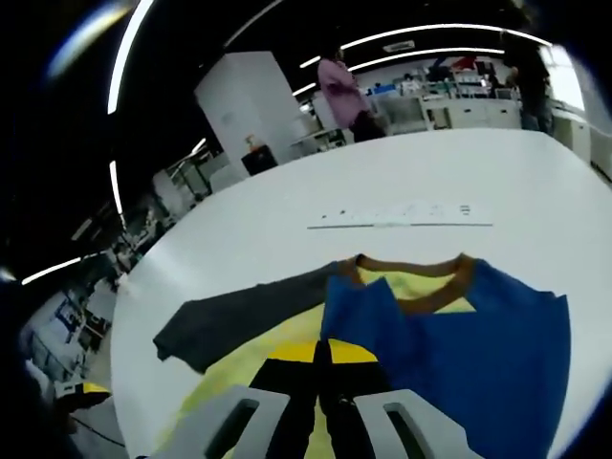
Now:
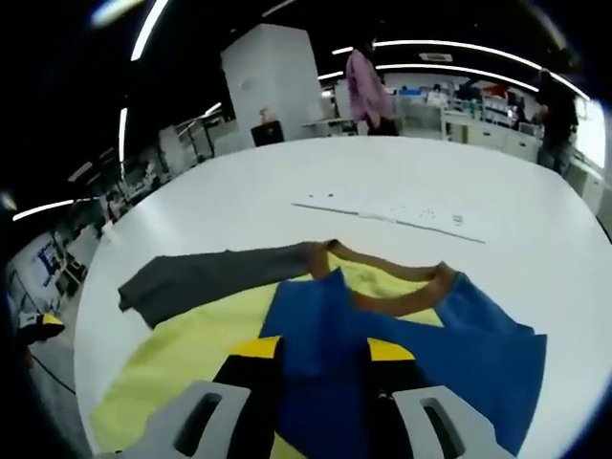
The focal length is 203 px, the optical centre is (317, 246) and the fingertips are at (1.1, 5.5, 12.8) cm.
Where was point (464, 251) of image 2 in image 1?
[477, 237]
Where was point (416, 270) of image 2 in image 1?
[439, 266]
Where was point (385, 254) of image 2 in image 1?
[408, 258]
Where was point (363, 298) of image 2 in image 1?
[400, 302]
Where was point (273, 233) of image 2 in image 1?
[299, 259]
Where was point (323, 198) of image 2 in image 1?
[336, 216]
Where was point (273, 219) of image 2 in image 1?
[294, 246]
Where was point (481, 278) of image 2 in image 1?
[498, 260]
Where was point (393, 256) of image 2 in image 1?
[415, 258]
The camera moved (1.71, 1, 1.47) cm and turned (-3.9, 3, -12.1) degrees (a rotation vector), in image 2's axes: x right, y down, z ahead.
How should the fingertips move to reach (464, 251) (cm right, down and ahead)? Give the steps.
In image 1: (477, 237)
Lens distortion: too large to triangulate
Depth by eye ≈ 17.4 cm
Right of the camera ≈ 15.5 cm
Down from the camera ≈ 0.4 cm
From the fingertips = (right, down, depth) - fingertips = (15.5, 0.4, 17.4) - (1.1, 5.5, 12.8) = (14.4, -5.1, 4.6) cm
Between the fingers? no
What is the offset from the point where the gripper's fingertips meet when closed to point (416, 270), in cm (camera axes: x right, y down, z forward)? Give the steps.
In image 1: (439, 266)
Lens distortion: too large to triangulate
Depth by eye ≈ 16.7 cm
Right of the camera ≈ 8.9 cm
Down from the camera ≈ 2.1 cm
From the fingertips = (right, down, depth) - fingertips = (8.9, 2.1, 16.7) - (1.1, 5.5, 12.8) = (7.8, -3.4, 3.9) cm
Between the fingers? no
